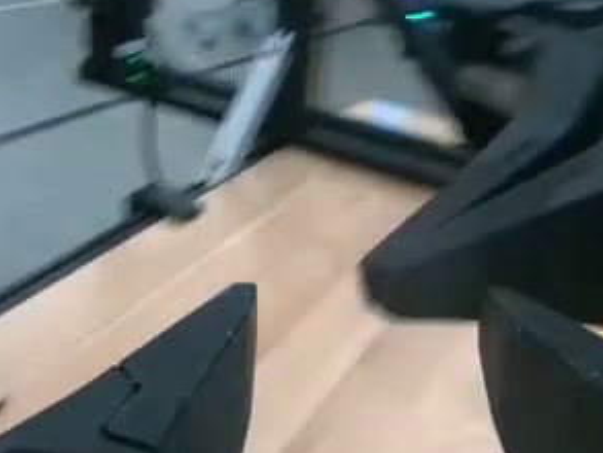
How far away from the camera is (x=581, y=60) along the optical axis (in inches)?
6.06

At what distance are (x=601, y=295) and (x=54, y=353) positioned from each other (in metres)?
0.321

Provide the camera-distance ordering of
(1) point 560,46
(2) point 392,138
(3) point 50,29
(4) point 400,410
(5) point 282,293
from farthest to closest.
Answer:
1. (3) point 50,29
2. (2) point 392,138
3. (5) point 282,293
4. (4) point 400,410
5. (1) point 560,46

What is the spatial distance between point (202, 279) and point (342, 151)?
23.1cm

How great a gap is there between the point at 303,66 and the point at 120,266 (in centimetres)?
25.3

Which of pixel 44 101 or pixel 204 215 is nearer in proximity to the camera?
pixel 204 215

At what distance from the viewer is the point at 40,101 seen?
2.586 meters

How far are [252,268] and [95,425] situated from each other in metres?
0.408

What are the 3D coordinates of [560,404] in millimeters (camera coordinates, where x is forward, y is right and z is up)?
(78, 30, -21)

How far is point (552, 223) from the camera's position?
0.427 feet

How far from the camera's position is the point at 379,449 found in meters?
0.340

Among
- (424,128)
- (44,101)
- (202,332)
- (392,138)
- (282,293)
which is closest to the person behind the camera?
(202,332)

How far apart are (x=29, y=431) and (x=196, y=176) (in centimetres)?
52.6

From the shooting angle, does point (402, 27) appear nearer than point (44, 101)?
Yes

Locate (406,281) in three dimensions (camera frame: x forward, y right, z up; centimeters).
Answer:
(13.1, 2.1, -1.1)

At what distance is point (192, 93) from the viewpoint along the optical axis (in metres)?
0.705

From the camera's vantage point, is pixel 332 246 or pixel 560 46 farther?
pixel 332 246

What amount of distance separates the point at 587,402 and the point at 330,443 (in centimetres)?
28.5

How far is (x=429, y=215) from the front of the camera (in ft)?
0.463

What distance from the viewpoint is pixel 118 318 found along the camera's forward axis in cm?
41.3

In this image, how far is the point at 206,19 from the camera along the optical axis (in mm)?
3585

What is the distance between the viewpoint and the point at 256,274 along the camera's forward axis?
46.3 cm

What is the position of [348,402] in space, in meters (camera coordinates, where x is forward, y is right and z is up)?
(0.367, 0.026, -0.095)
